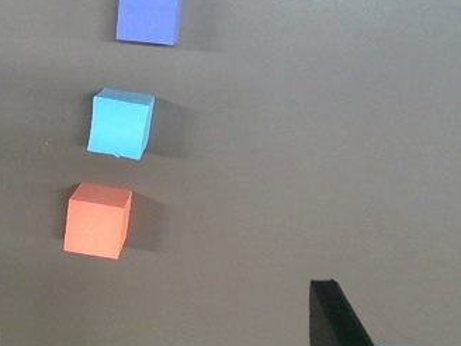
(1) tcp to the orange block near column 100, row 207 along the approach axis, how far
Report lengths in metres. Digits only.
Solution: 0.425
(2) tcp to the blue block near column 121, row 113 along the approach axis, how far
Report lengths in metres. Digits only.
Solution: 0.411
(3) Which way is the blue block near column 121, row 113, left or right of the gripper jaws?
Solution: left
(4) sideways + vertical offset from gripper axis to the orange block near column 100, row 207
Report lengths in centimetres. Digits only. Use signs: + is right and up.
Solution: [-8.0, -11.5]
